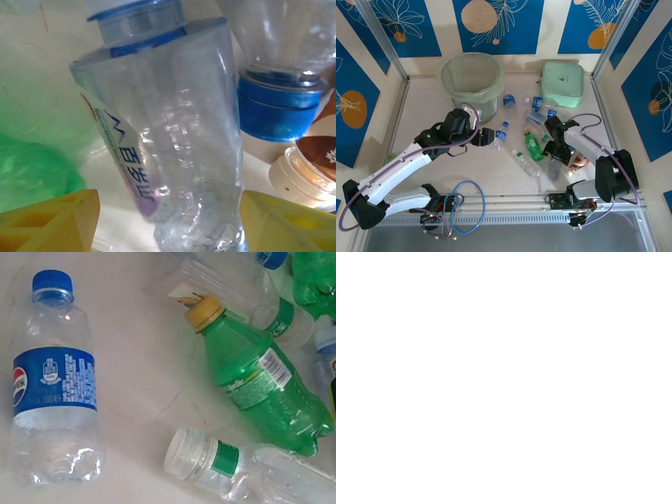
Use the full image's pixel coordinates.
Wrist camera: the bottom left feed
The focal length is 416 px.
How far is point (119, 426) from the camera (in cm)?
33.5
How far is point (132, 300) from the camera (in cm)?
37.4
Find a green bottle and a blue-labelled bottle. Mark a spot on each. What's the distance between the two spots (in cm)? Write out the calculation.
Green bottle: pixel (262, 379), depth: about 33.4 cm
Blue-labelled bottle: pixel (54, 390), depth: about 26.3 cm
Gap in the image plane: about 14.9 cm
Depth gap = 33.4 - 26.3 = 7.1 cm
Distance = sqrt(gap in the image plane^2 + depth gap^2) = sqrt(14.9^2 + 7.1^2) = 16.5 cm
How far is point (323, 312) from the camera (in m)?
0.423
